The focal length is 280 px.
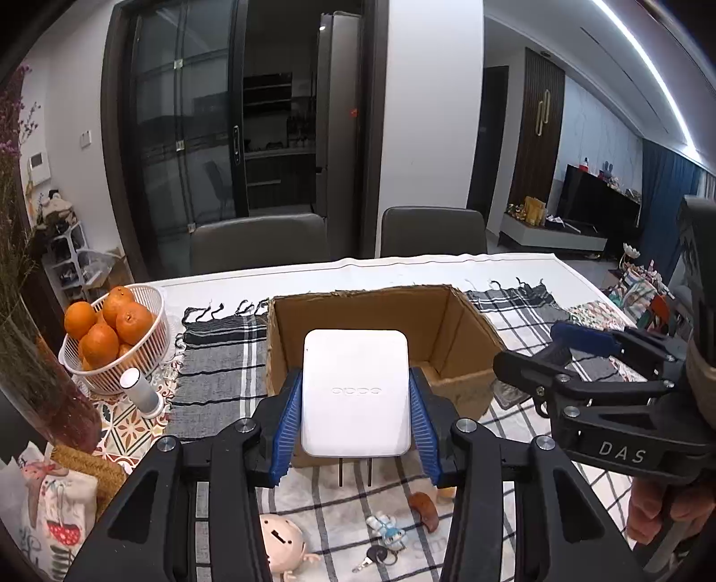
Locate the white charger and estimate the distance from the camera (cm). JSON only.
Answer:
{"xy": [356, 394], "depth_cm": 10.4}

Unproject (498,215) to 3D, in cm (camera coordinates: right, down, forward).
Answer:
(160.9, -99.9, 266.3)

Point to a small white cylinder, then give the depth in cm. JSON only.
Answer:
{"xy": [141, 392], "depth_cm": 28.8}

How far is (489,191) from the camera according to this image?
2.74m

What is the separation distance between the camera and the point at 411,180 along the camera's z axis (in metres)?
1.42

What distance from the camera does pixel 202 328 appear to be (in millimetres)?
474

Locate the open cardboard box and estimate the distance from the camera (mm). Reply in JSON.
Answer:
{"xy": [385, 323], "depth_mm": 356}

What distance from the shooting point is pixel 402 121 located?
1200 millimetres

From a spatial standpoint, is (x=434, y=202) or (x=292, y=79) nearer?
(x=434, y=202)

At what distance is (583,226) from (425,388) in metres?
4.01

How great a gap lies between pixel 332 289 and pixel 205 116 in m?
1.28

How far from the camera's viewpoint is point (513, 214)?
2.41 metres

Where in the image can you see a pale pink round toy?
(280, 542)

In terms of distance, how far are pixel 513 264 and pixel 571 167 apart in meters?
2.81

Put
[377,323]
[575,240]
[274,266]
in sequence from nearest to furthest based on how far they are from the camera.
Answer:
[377,323] → [274,266] → [575,240]

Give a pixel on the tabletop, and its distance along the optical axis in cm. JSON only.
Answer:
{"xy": [403, 264], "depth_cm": 69.9}

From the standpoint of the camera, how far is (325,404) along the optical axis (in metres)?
0.10

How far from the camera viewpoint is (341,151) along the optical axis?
144.7cm

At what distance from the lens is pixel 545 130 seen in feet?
6.33

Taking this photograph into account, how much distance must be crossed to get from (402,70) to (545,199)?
2443 mm

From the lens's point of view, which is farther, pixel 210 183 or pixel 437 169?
pixel 437 169

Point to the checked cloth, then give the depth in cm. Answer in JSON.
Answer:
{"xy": [219, 372], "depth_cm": 39.5}

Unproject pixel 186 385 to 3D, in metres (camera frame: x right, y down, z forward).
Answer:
(-0.265, 0.128, 0.363)
